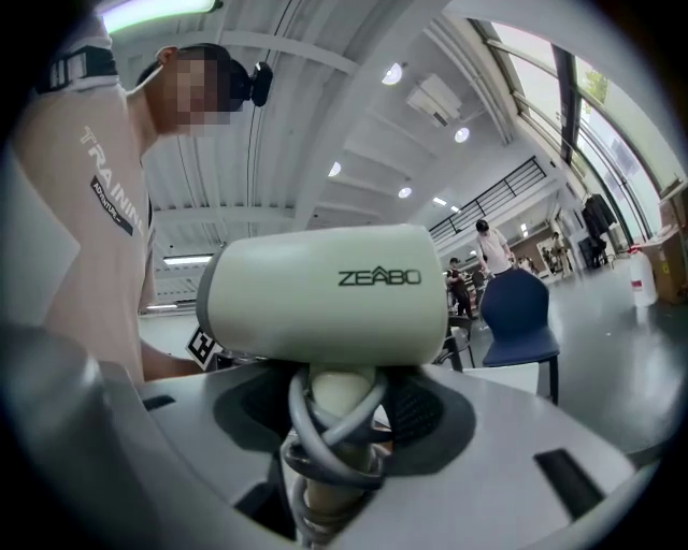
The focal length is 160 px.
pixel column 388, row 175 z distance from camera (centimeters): 573.8
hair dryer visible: yes
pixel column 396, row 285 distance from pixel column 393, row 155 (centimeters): 669.3
